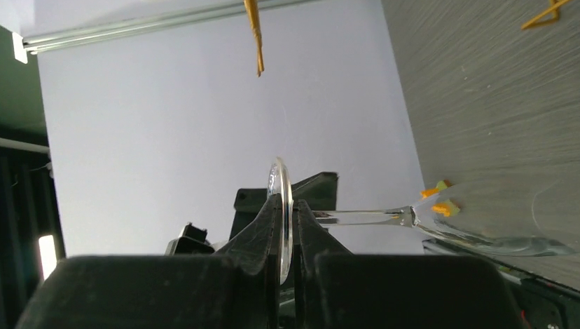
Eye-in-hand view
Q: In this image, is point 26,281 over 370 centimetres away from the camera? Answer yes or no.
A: no
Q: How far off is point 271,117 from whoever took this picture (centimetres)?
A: From the viewpoint of this photo, point 271,117 is 82.0 centimetres away.
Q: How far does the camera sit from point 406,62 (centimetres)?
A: Point 406,62 lies at roughly 70.2 centimetres from the camera.
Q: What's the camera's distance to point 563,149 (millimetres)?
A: Point 563,149 has a depth from the camera of 352 millimetres.
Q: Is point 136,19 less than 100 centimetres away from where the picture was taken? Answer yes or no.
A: yes
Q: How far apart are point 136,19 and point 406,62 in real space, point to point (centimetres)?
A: distance from point 136,19 to point 406,62 is roughly 70.6 centimetres
